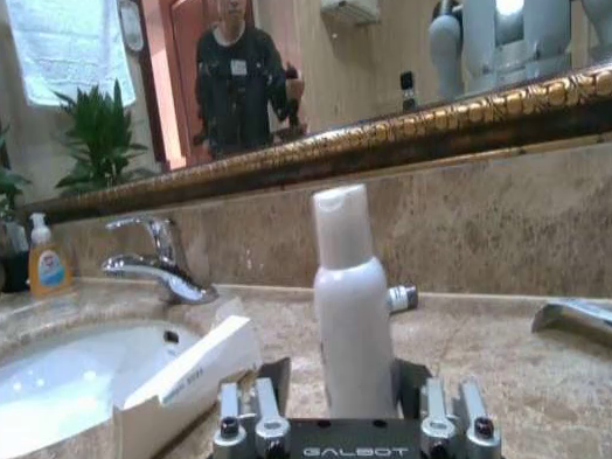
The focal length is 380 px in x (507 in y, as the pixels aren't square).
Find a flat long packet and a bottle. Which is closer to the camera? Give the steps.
Flat long packet: pixel (180, 391), depth ≈ 31.1 cm
Bottle: pixel (350, 304), depth ≈ 19.3 cm
Compare the depths: 19.3 < 31.1
Answer: bottle
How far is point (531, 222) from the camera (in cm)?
41.8
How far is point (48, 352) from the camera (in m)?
0.638
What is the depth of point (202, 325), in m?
0.569
